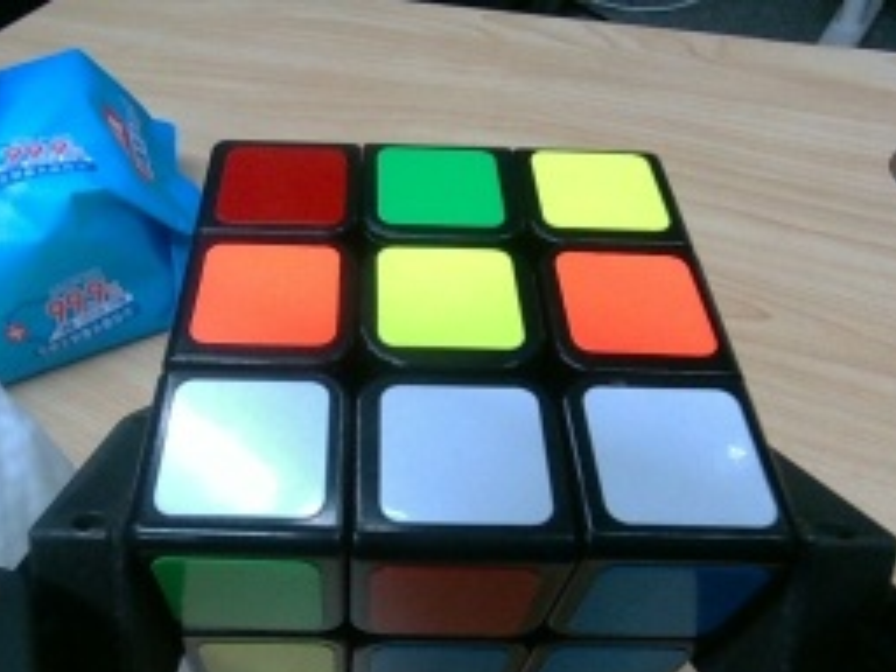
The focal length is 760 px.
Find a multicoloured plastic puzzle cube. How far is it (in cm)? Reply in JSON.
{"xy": [446, 404], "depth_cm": 7.4}
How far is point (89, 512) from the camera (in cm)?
7.0
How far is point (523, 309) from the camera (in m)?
0.081
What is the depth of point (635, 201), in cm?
9.1
